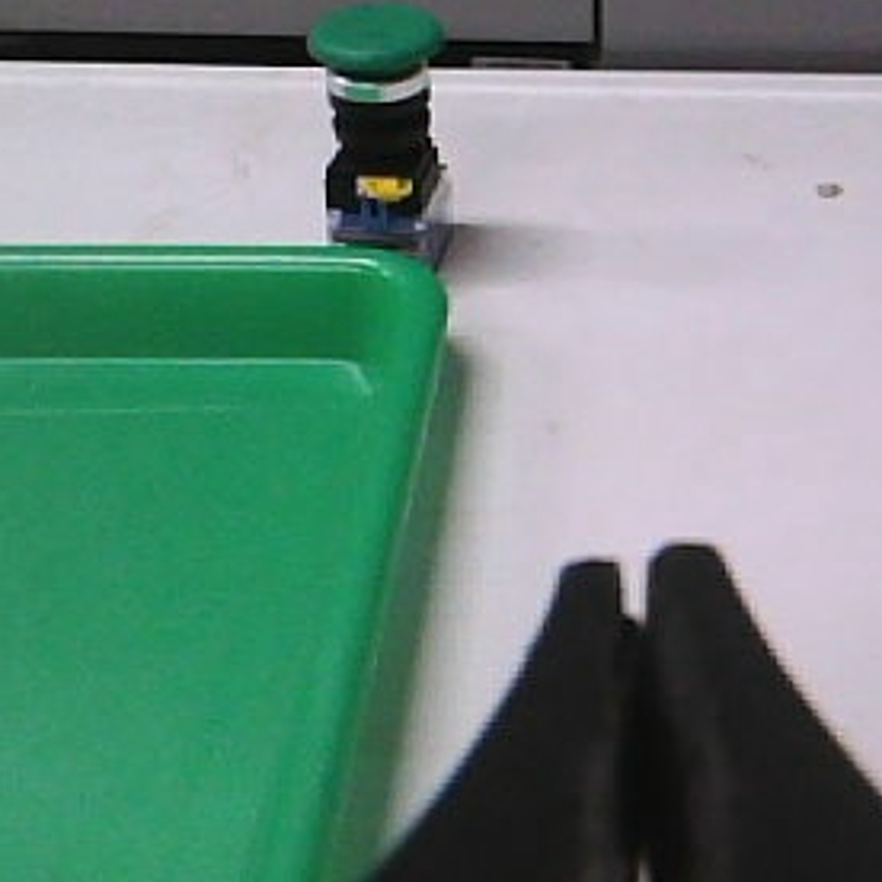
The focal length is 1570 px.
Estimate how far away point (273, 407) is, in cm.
41.6
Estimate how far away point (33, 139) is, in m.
0.55
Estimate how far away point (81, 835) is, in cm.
30.0
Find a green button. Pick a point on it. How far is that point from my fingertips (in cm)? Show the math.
Where the fingertips would meet: pixel (669, 676), depth ≈ 11.7 cm
Green button: pixel (365, 39), depth ≈ 43.9 cm
Forward = object depth − fingertip depth = 43.9 − 11.7 = 32.2 cm
Right of the fingertips ≈ -7.6 cm
Down from the fingertips ≈ -8.9 cm
Total distance = √(forward² + right² + down²) = √(32.2² + (-7.6)² + (-8.9)²) = 34.3 cm
